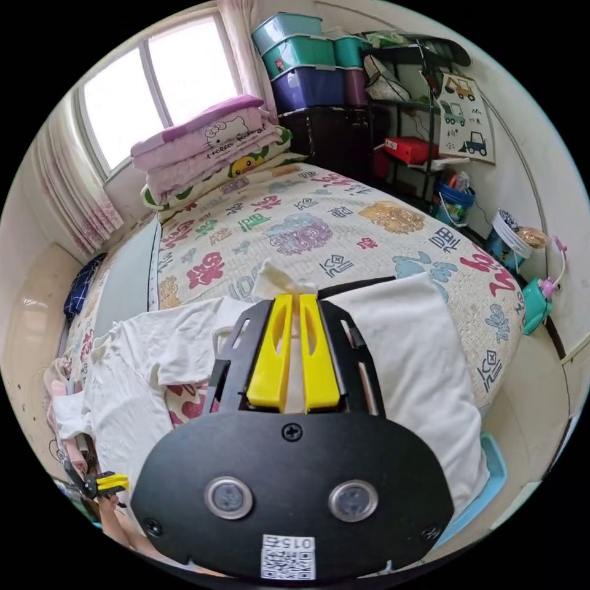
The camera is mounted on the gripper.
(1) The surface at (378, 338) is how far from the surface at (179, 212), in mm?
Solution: 1226 millimeters
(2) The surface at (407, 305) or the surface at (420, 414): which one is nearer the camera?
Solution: The surface at (420, 414)
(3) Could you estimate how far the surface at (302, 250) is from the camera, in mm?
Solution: 472 millimeters
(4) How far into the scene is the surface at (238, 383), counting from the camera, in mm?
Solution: 63 millimeters
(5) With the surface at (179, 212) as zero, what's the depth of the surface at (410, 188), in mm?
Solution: 459 millimeters
